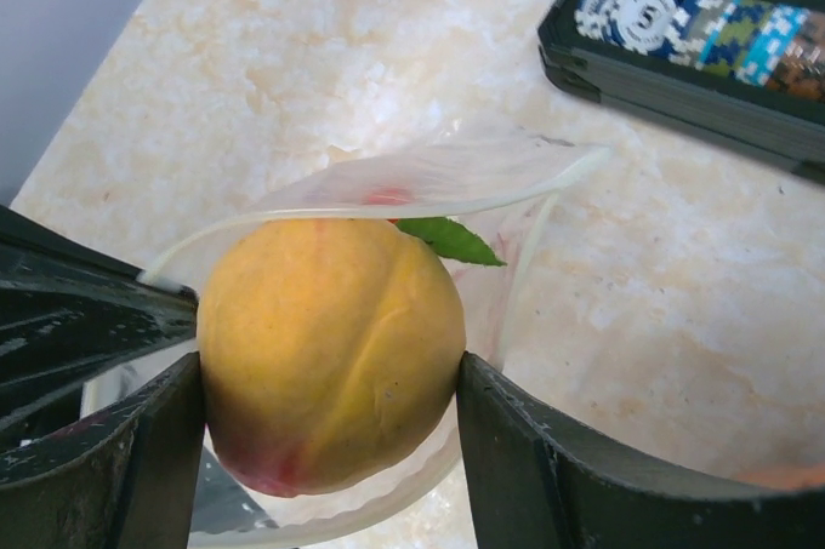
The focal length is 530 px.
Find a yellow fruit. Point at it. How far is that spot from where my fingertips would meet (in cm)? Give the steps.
Where the fingertips would meet: at (335, 364), depth ≈ 14.9 cm
Yellow fruit: at (329, 337), depth ≈ 11.9 cm
Ahead = object depth - fingertip depth = 11.9 - 14.9 = -3.0 cm
Right of the fingertips ≈ -0.1 cm
Down from the fingertips ≈ -1.0 cm
Straight-line distance = √(ahead² + right² + down²) = √((-3.0)² + (-0.1)² + (-1.0)²) = 3.2 cm
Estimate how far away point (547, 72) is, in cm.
33.4
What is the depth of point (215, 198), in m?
0.455
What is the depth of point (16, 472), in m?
0.071
